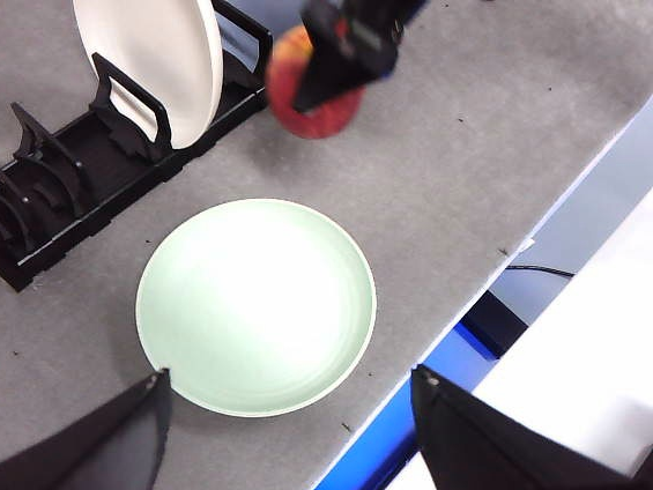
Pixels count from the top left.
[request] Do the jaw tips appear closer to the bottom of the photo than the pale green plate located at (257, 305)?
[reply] Yes
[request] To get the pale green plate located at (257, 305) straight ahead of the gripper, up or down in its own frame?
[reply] down
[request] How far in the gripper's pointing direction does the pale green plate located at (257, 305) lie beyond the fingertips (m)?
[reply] 0.305
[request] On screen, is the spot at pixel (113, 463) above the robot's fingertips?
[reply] No
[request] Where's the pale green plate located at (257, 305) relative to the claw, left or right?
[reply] left
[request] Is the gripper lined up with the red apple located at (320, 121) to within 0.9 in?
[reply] No
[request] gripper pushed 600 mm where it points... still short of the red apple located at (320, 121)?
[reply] No
